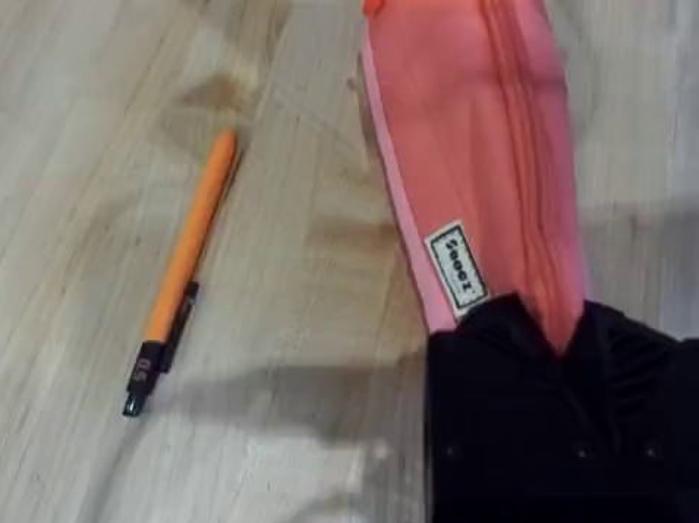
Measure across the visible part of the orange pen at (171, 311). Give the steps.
Real size ≈ 14.3 cm
Edges: (135, 415), (234, 133)
Size in the image = √((234 − 135)² + (415 − 133)²) = 299 px
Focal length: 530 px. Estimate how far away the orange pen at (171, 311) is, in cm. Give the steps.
Depth = focal length × real size / size in the image = 530 × 14.3 / 299 = 25.3 cm
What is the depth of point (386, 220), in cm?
27.4
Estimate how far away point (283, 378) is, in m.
0.25
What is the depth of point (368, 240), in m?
0.27
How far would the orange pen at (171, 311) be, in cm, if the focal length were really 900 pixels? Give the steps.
Depth = focal length × real size / size in the image = 900 × 14.3 / 299 = 43.0 cm
